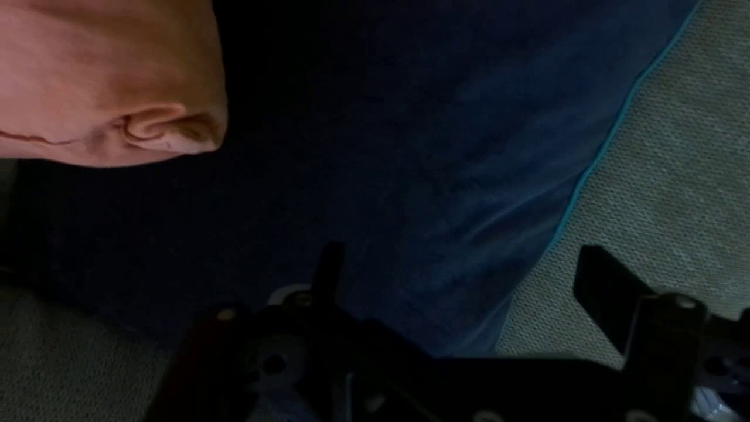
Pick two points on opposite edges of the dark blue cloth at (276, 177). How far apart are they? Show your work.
Physical size ≈ 38.0 cm
Edge pixels: (19, 177), (579, 177)
Size in the image = 579 - 19 = 560 px
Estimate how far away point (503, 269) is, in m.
0.243
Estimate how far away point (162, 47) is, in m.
0.143
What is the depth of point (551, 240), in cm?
26.3
